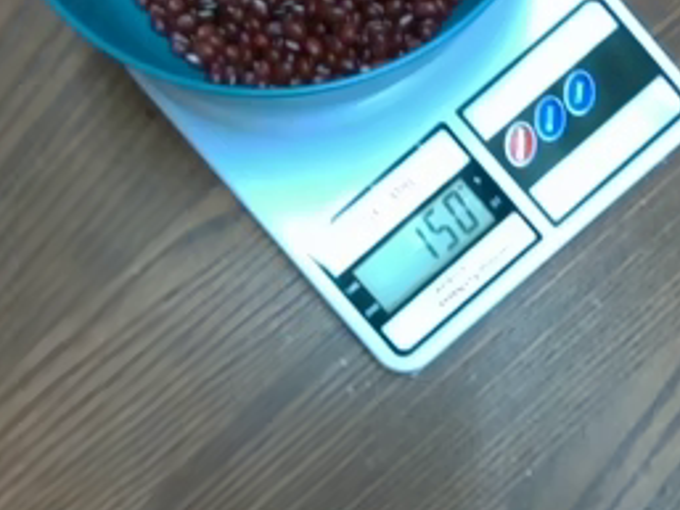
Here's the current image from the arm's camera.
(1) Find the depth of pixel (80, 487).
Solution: 327 millimeters
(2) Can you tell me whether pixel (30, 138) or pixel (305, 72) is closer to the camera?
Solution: pixel (305, 72)
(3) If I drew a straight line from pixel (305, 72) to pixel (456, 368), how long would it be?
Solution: 122 millimeters
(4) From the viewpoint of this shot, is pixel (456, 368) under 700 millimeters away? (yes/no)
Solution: yes
